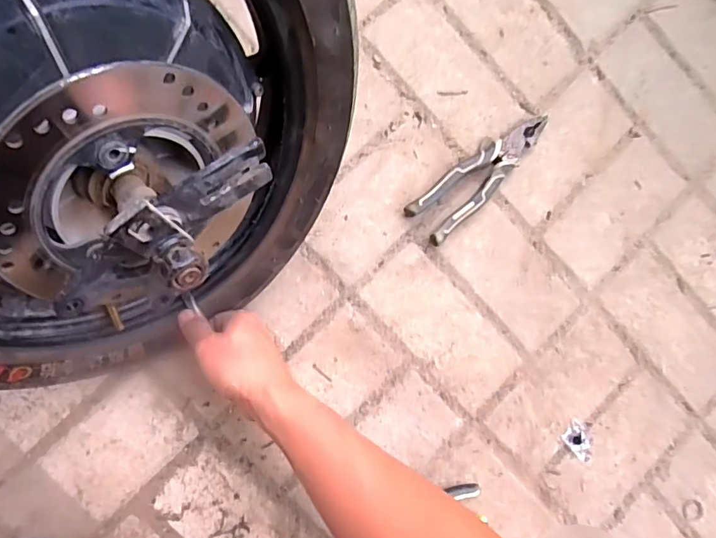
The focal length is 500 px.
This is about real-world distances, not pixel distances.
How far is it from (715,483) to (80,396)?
714 millimetres

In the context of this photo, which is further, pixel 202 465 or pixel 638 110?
pixel 638 110

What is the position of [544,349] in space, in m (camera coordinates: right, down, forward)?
(0.209, 0.093, 0.571)

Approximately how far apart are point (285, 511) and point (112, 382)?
21.5cm

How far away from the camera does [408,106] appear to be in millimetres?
569

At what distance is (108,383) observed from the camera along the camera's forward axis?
45.5cm

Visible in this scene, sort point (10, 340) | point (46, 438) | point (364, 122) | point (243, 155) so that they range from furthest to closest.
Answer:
point (364, 122)
point (46, 438)
point (10, 340)
point (243, 155)

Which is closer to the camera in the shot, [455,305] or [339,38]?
[339,38]

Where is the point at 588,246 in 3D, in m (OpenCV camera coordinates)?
(0.267, -0.022, 0.605)

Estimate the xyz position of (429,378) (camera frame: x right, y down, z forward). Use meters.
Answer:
(0.076, 0.121, 0.536)

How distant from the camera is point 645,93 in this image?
2.141 feet

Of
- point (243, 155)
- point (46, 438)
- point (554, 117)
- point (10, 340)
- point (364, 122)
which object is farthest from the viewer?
point (554, 117)

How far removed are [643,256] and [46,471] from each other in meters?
0.686

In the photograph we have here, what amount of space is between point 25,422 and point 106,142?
328 mm

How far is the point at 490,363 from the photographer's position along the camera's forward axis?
55.5 centimetres

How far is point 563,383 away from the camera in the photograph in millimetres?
570

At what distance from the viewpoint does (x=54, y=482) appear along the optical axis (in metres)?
0.428

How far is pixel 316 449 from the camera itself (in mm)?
331

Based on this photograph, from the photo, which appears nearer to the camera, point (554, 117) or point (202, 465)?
point (202, 465)

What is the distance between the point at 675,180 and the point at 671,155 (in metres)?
0.032

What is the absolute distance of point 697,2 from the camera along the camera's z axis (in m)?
0.682

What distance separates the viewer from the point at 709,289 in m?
0.639

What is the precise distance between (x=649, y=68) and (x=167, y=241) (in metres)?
0.639
